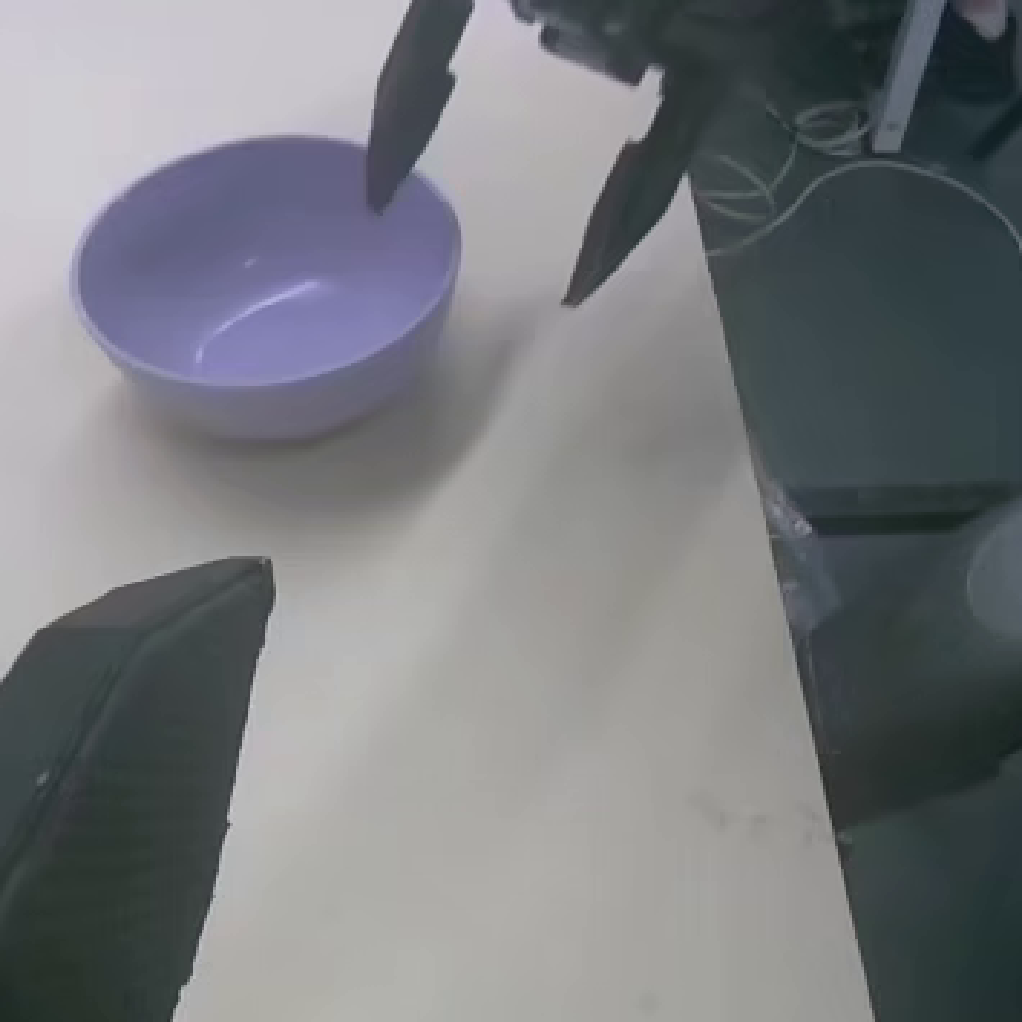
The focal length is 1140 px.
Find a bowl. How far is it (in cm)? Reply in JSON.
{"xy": [272, 309], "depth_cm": 41.7}
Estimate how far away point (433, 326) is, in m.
0.381
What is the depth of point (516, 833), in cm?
30.1
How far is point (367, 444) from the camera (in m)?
0.383
